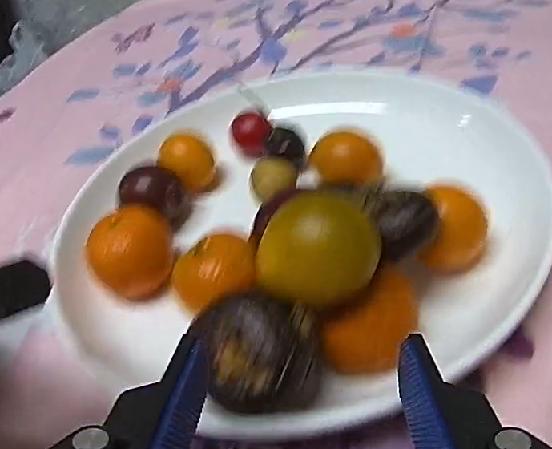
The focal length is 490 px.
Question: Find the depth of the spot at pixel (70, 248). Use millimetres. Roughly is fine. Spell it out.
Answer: two hundred forty-eight millimetres

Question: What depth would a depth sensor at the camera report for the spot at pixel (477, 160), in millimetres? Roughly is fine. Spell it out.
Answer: two hundred fifty-three millimetres

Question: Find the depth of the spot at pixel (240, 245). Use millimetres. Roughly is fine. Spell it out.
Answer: two hundred ten millimetres

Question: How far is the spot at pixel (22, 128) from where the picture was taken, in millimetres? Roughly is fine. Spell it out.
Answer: four hundred sixty-one millimetres

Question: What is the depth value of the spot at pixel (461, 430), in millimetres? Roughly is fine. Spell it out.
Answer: eighty-one millimetres

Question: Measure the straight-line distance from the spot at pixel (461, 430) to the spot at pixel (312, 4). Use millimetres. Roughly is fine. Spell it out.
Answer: five hundred fifty-one millimetres

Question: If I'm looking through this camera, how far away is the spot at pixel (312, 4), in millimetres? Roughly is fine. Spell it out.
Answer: five hundred forty-four millimetres

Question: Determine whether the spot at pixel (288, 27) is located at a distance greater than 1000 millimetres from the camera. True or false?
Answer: false

